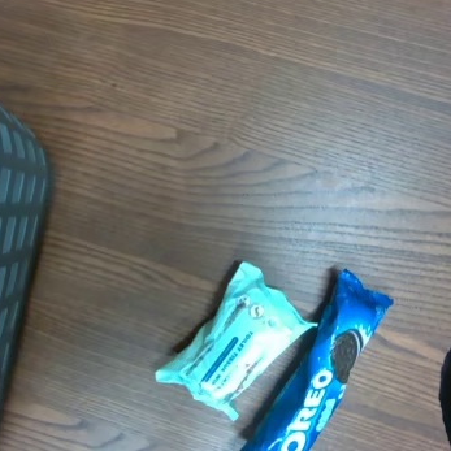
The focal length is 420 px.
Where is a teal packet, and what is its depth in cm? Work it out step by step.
Location: (256, 325)
Opposite edges: (196, 399), (279, 291)
Size in pixels = sqrt((279 - 196)**2 + (399 - 291)**2) = 136 px
Actual size ~ 11.6 cm
Depth = focal length * actual size / size in pixels = 420 * 11.6 / 136 = 35.8 cm
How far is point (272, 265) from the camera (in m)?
0.389
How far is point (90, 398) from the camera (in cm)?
39.8
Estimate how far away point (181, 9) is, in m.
0.390
